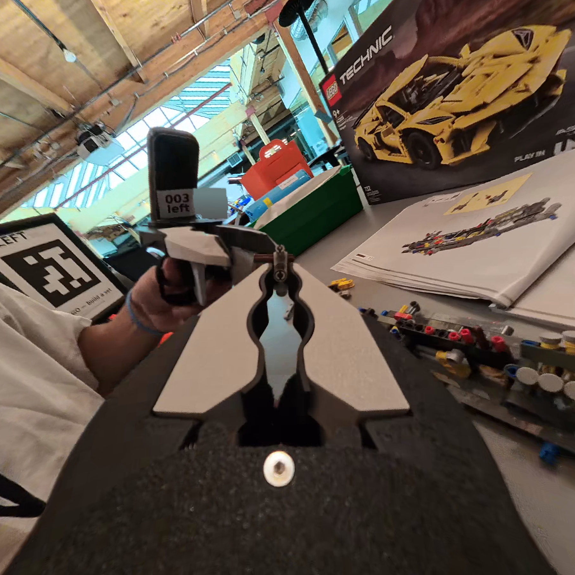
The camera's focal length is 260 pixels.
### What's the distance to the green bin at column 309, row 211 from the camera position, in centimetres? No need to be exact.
Around 57 centimetres.

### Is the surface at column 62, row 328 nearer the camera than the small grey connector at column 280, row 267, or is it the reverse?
The small grey connector at column 280, row 267.

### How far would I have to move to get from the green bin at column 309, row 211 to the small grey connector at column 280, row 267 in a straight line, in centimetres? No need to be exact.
Around 46 centimetres.

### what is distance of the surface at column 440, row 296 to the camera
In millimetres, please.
Around 247 millimetres.

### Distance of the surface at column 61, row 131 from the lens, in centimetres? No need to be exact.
Around 402 centimetres.

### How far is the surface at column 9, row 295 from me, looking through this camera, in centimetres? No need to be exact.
Around 31 centimetres.

